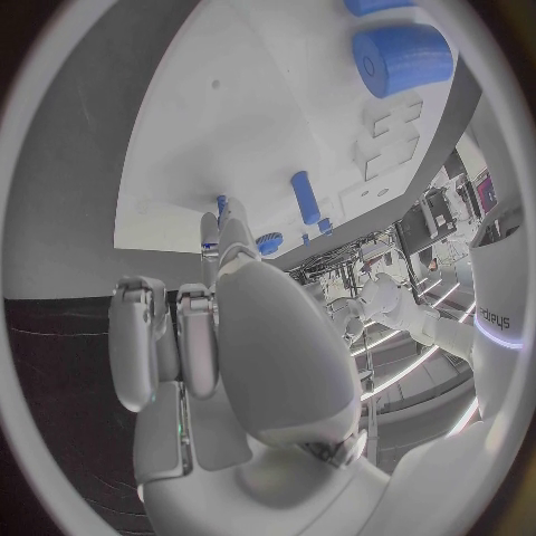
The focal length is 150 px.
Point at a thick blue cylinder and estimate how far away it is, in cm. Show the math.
Pixel: (306, 198)
Opposite edges: (297, 174), (314, 223)
Size in the image = √((314 − 297)² + (223 − 174)²) = 52 px
True size ≈ 4.1 cm
Distance = focal length × true size ÷ size in the image = 150 × 4.1 ÷ 52 = 11.8 cm
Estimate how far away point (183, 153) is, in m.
0.085
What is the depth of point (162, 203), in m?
0.117
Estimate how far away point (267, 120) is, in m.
0.083
